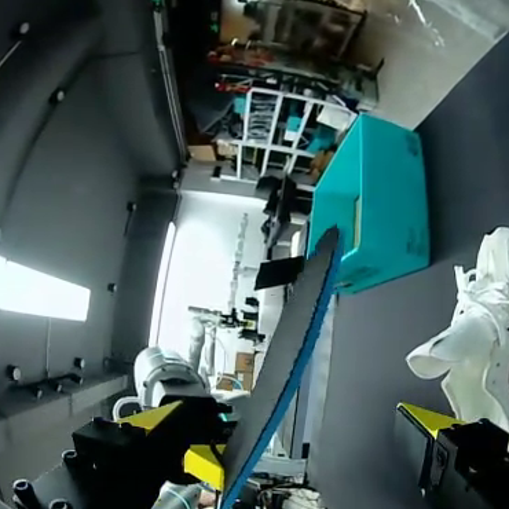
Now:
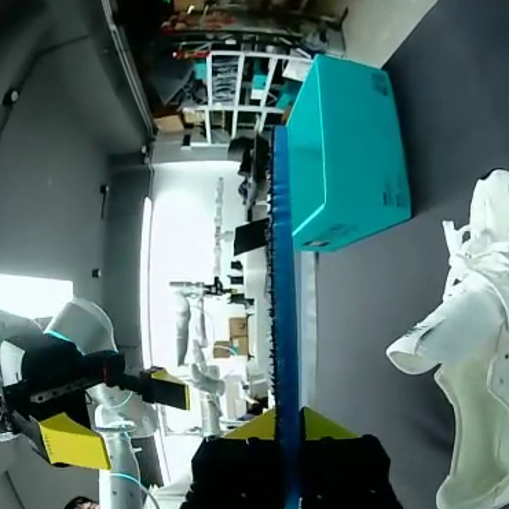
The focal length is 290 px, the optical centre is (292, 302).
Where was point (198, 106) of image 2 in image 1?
[233, 140]
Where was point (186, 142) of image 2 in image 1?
[216, 173]
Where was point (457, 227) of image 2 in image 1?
[465, 271]
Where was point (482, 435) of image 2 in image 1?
hidden
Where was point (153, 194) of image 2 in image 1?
[178, 220]
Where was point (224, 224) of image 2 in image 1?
[244, 260]
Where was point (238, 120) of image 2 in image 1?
[269, 159]
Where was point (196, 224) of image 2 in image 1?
[216, 256]
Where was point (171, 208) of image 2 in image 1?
[194, 236]
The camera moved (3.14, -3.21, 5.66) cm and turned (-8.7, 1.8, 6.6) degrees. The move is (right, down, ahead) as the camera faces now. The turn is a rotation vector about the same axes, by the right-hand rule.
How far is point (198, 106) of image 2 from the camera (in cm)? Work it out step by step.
Match in image 1: (233, 140)
Lens distortion: too large to triangulate
Depth ≈ 312.4 cm
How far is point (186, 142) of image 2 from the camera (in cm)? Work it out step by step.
Match in image 1: (216, 173)
Lens distortion: too large to triangulate
Depth ≈ 427.8 cm
